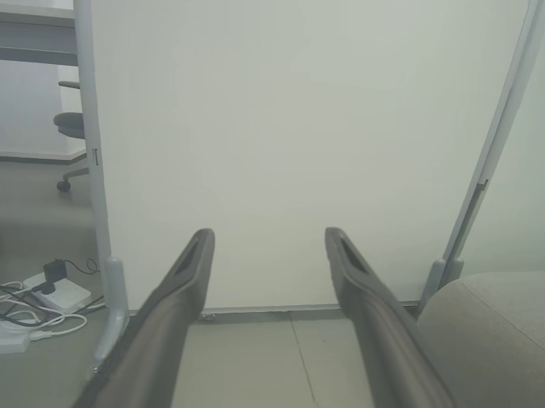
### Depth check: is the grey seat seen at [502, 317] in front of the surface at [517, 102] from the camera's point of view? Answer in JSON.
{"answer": true}

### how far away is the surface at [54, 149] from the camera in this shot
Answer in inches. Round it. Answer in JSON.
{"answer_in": 95}

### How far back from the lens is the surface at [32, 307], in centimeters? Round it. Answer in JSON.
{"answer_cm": 78}

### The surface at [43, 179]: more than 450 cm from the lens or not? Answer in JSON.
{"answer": false}

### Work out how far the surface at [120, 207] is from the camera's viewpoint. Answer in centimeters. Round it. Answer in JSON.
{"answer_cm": 63}

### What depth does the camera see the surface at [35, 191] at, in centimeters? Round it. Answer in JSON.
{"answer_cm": 173}

